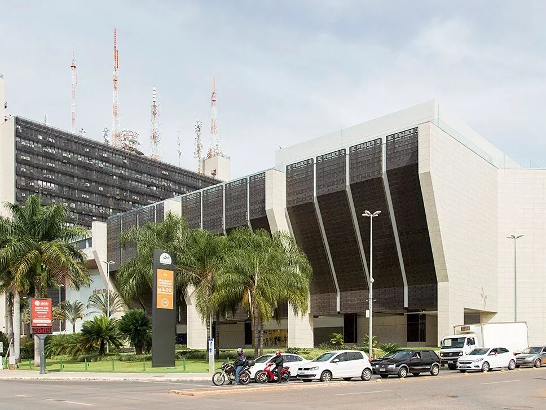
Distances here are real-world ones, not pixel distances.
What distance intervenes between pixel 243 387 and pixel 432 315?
49001mm

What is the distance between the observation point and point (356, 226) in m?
64.2

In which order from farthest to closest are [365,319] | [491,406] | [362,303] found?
[365,319], [362,303], [491,406]

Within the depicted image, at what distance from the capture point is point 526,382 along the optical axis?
1180 inches

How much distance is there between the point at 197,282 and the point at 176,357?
873 centimetres

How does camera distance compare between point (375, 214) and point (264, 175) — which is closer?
point (375, 214)

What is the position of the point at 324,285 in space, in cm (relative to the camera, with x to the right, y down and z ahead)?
(560, 881, 7011)

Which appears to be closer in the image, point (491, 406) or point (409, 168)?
point (491, 406)

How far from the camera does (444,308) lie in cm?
5872

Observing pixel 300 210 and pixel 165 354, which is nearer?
pixel 165 354

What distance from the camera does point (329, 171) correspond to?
64664 millimetres

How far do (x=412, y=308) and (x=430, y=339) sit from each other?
1117 cm

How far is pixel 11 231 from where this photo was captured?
55.3m

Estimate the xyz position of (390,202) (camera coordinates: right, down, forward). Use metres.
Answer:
(11.18, -0.24, 60.68)

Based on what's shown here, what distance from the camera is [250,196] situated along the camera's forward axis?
72910 mm

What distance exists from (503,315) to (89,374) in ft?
148

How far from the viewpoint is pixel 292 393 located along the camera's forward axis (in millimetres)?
25526

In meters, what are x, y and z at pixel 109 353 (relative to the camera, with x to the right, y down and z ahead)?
(-14.74, 13.43, 58.19)

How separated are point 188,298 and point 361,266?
18.1m

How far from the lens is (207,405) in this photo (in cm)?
2089

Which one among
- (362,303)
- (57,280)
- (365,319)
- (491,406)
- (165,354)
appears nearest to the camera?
(491,406)

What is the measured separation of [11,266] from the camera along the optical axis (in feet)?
176

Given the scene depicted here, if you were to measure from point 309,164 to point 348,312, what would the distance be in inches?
647
